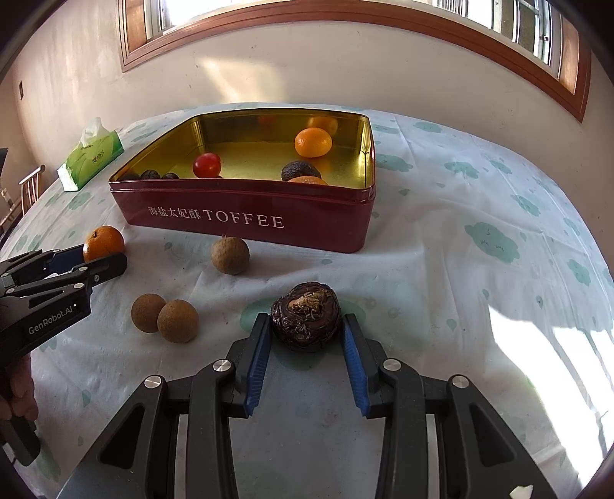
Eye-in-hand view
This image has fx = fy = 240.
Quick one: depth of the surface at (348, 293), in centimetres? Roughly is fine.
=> The surface at (348, 293) sits about 14 centimetres away.
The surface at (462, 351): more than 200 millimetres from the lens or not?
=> Nope.
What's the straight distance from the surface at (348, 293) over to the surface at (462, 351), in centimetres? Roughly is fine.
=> Close to 8 centimetres.
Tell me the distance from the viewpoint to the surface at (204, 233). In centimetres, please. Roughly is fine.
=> The depth is 18 centimetres.
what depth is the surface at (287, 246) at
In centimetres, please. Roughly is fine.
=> 17 centimetres, roughly.
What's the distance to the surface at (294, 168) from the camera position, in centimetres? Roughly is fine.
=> Its depth is about 18 centimetres.
